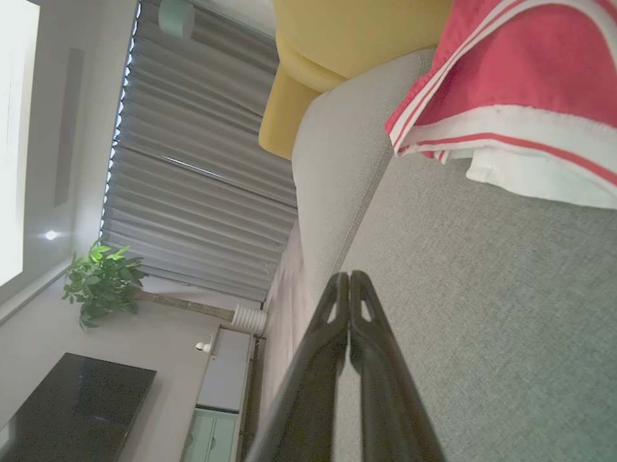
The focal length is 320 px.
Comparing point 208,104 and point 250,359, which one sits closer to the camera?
point 250,359

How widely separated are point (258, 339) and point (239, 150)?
2031mm

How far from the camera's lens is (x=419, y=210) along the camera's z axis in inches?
10.16

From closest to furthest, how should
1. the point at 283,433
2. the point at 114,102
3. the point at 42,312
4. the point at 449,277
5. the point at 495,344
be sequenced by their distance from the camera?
the point at 283,433 → the point at 495,344 → the point at 449,277 → the point at 42,312 → the point at 114,102

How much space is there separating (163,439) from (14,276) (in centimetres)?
216.3

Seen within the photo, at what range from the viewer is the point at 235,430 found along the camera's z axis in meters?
2.207

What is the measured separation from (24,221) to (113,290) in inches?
37.67

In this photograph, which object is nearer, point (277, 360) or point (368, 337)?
point (368, 337)

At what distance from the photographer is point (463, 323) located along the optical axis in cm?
16.8

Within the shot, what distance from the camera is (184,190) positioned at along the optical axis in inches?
147.56

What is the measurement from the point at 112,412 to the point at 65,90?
271.7 cm

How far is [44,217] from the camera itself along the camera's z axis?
3.318 metres

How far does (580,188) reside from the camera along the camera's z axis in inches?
4.70

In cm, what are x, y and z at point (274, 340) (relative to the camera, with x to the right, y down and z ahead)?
(-29.3, 95.8, 275.5)

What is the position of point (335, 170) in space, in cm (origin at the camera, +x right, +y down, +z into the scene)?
(6.3, -13.7, 73.0)

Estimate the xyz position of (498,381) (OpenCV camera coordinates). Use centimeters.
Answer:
(9.0, 7.2, 13.6)

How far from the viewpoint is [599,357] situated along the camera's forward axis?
10.1 cm

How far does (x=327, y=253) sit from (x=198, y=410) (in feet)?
7.216

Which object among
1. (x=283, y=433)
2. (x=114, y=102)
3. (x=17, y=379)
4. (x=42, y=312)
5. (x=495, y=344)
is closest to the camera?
(x=283, y=433)

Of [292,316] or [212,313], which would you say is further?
[212,313]

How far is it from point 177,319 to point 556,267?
147.81 inches

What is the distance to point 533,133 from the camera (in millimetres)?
133

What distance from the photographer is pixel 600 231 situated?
0.380 ft
